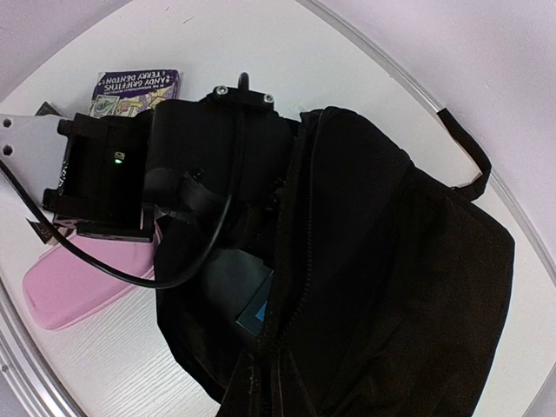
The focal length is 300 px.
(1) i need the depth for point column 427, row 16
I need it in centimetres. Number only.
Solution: 35.3
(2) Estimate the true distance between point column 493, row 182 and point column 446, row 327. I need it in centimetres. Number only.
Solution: 30.0
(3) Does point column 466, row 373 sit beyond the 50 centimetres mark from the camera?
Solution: No
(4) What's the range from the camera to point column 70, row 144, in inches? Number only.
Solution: 5.8
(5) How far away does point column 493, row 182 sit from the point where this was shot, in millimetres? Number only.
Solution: 419
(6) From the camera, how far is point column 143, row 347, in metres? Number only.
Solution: 0.326
